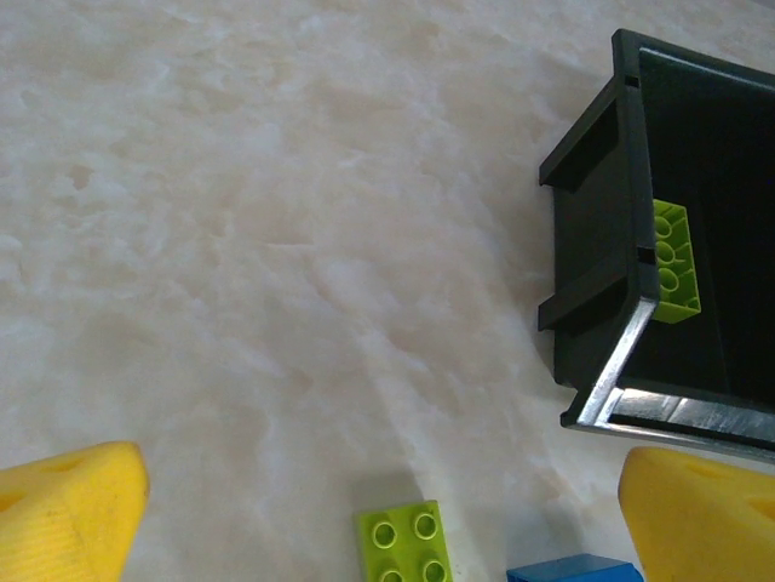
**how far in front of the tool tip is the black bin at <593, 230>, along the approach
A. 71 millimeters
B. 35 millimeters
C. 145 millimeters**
C.

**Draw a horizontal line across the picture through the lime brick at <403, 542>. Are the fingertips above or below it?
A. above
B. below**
A.

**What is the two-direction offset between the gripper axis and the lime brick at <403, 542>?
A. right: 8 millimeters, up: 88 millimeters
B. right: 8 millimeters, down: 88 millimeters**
B.

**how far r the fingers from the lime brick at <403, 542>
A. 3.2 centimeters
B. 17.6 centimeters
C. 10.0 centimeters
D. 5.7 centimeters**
C.

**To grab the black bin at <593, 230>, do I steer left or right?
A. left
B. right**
B.

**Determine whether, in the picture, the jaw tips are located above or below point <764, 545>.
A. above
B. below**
A.

